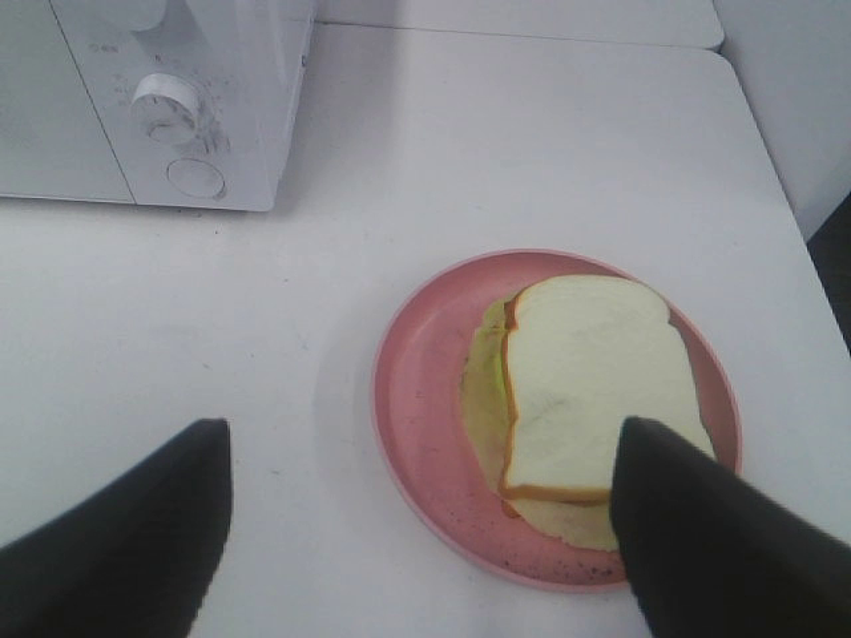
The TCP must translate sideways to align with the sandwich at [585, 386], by 9.2cm right.
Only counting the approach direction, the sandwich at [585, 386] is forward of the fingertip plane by 22.0cm.
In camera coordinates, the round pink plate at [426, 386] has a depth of 40.9cm.
